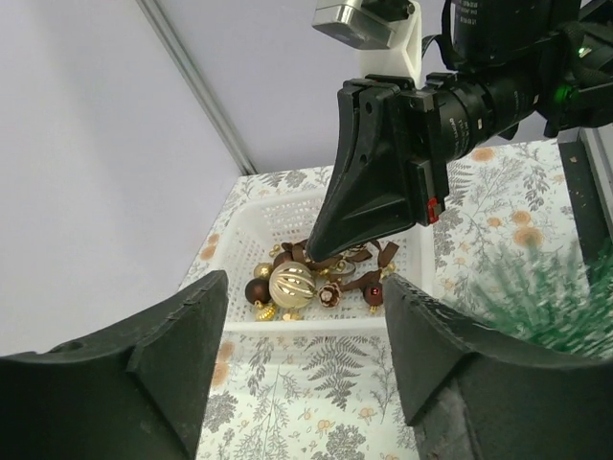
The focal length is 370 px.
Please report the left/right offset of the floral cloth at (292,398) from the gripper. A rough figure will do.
Left 2 cm.

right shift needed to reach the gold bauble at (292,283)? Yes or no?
No.

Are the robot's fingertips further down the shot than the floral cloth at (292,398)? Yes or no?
No.

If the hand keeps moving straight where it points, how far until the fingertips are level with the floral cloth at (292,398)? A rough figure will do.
About 8 cm.

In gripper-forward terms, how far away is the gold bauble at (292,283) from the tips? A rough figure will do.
About 23 cm.

